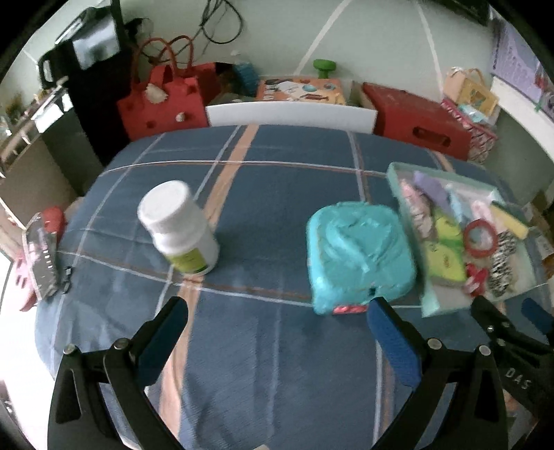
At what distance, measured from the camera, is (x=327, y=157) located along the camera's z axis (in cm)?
33.9

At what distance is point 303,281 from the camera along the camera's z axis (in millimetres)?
221

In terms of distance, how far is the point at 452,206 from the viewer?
21.5 centimetres

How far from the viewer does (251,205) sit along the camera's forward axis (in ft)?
0.924

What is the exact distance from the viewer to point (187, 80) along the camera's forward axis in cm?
37.7

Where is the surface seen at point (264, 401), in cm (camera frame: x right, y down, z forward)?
(-1.0, 14.9, 15.3)

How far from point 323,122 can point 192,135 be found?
29.9 cm

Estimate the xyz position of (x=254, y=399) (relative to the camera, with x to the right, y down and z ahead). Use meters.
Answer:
(-0.019, 0.148, 0.154)

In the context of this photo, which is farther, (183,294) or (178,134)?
(178,134)

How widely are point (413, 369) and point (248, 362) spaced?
0.523ft

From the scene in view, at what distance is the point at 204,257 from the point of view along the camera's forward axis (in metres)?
0.208

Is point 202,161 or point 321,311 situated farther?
point 202,161

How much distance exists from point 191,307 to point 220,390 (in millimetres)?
94

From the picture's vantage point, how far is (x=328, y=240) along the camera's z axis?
152mm

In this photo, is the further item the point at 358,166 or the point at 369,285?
the point at 358,166

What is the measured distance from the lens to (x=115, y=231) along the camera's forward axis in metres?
0.265

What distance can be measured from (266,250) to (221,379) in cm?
14.9

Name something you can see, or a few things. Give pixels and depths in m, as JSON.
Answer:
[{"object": "red bag", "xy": [163, 102], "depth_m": 0.426}, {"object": "white pill bottle", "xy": [178, 228], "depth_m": 0.166}, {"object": "teal wipes pack", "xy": [360, 256], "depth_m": 0.139}]
